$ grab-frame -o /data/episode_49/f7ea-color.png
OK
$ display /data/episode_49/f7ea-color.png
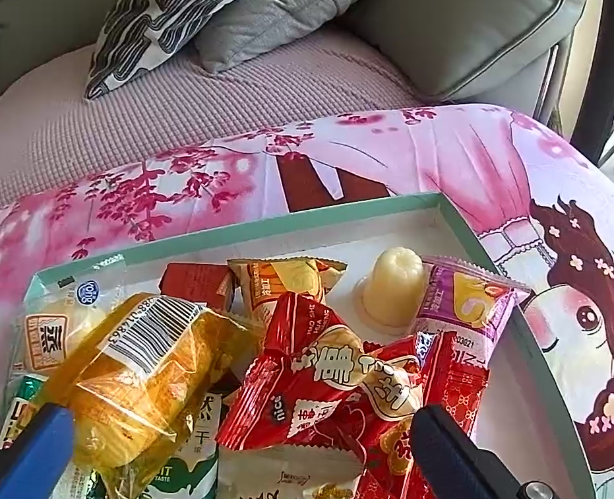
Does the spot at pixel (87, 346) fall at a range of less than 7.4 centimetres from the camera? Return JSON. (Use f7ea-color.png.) {"answer": false}
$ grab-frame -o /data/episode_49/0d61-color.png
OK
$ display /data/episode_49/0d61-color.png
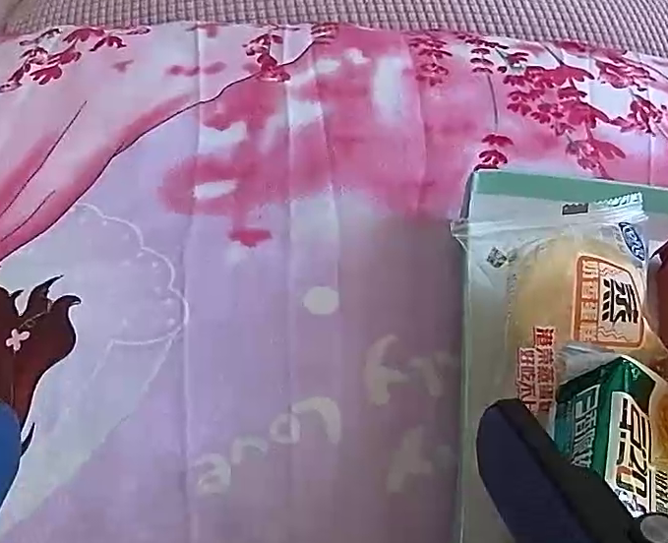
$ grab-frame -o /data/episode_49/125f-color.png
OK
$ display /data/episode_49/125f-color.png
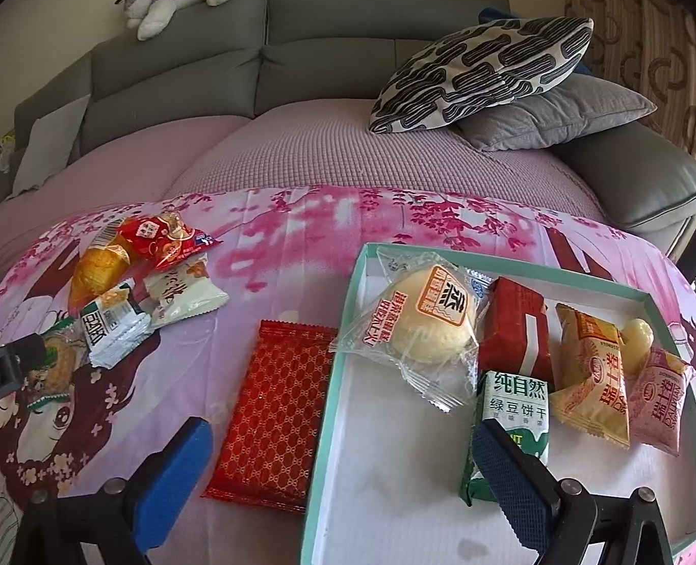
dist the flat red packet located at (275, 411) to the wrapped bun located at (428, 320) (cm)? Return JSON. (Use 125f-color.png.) {"answer_cm": 9.5}
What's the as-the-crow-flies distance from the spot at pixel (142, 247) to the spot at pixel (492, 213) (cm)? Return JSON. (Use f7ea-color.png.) {"answer_cm": 25.7}
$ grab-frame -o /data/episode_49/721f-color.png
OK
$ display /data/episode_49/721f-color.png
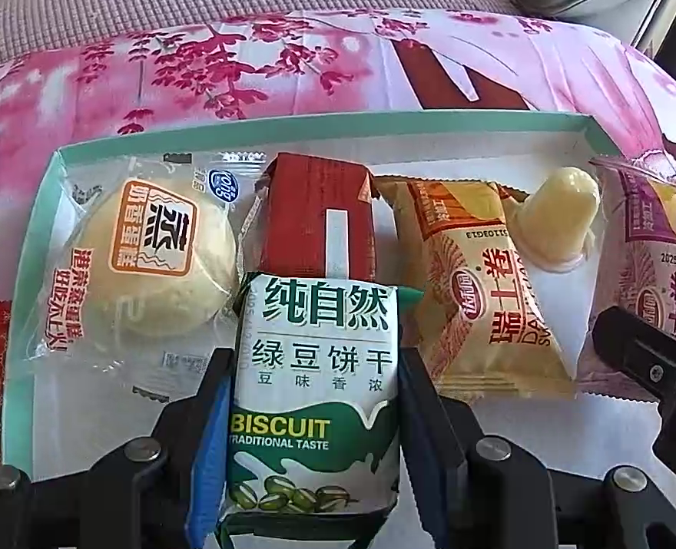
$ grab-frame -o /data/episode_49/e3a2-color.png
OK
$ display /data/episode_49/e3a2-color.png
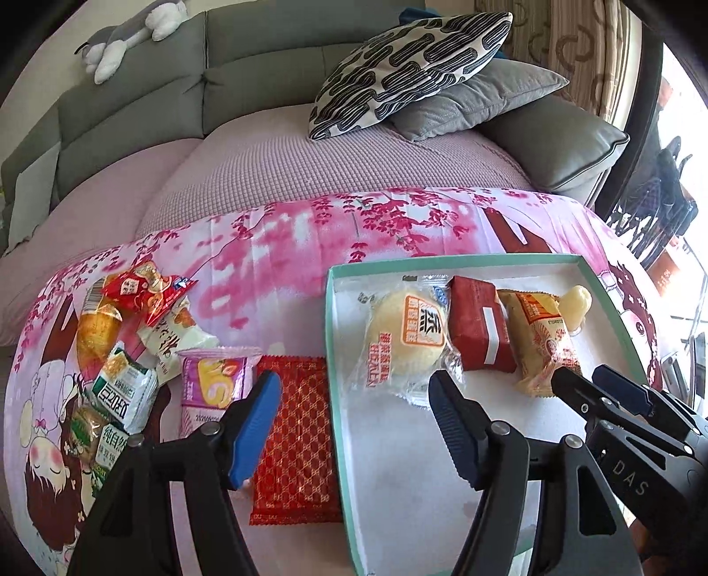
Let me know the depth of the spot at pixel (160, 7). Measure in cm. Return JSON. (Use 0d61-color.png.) {"answer_cm": 39.0}
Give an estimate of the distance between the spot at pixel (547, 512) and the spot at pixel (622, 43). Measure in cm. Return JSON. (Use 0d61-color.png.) {"answer_cm": 38.2}
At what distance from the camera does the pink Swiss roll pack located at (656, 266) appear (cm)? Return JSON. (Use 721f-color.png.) {"answer_cm": 14.6}
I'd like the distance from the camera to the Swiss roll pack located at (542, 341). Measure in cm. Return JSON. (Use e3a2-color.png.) {"answer_cm": 15.8}
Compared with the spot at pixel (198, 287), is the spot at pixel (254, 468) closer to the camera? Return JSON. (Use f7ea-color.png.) {"answer": true}
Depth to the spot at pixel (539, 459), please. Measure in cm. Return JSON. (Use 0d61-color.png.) {"answer_cm": 9.3}
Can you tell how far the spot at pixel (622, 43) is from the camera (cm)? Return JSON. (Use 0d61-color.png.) {"answer_cm": 36.9}
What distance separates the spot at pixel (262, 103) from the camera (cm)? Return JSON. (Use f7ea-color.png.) {"answer_cm": 42.7}
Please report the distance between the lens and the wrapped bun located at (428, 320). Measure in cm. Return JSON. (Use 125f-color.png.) {"answer_cm": 15.3}
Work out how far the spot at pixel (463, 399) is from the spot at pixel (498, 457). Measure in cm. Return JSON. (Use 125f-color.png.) {"answer_cm": 7.0}
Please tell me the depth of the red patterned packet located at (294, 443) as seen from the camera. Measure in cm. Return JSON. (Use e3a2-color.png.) {"answer_cm": 15.2}
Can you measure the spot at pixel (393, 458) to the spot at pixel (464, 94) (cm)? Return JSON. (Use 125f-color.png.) {"answer_cm": 48.5}
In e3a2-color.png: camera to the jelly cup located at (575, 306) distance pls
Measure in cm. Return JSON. {"answer_cm": 18.9}
